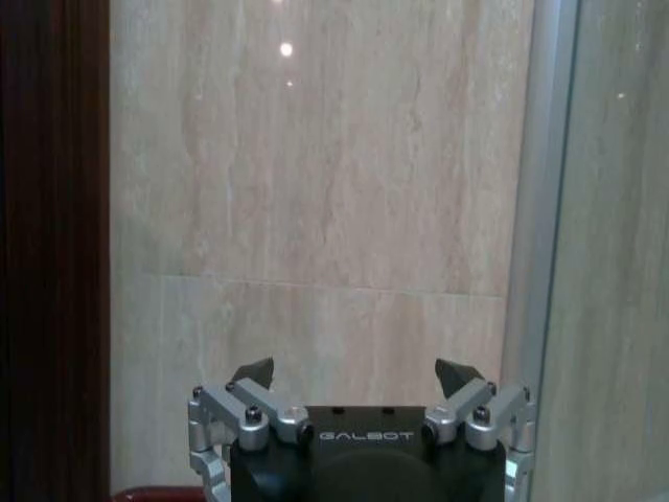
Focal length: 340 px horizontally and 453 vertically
depth order pixel (619, 236) vs pixel (241, 105) - farther: Pixel (619, 236).
depth order pixel (625, 462) vs the pale metal frame post at pixel (540, 210) - farther: Pixel (625, 462).
depth order pixel (632, 409) vs pixel (319, 179) - farther: Pixel (632, 409).
